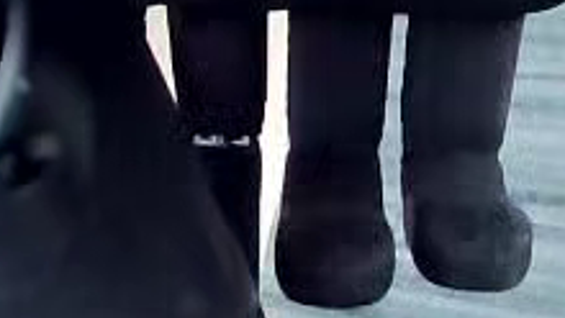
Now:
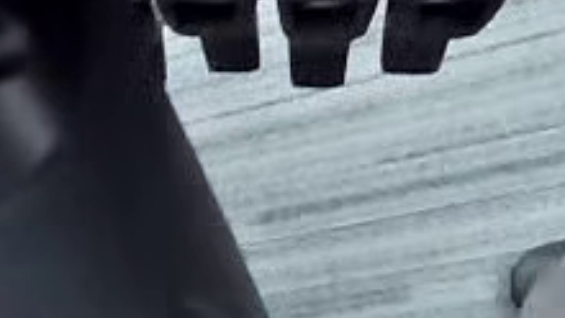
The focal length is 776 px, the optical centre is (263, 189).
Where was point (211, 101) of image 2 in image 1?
hidden
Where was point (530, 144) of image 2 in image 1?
out of view
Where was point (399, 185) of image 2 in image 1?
out of view
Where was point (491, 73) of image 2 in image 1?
out of view
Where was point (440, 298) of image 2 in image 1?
out of view
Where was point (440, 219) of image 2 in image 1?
out of view
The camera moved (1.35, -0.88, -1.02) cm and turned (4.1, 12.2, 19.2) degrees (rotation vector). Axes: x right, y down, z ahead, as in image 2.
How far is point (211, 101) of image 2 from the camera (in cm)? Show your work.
Match in image 1: hidden, so can't triangulate
Depth by eye ≈ 67.6 cm
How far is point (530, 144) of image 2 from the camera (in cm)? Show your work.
Match in image 1: out of view, so can't triangulate
Depth by eye ≈ 59.0 cm
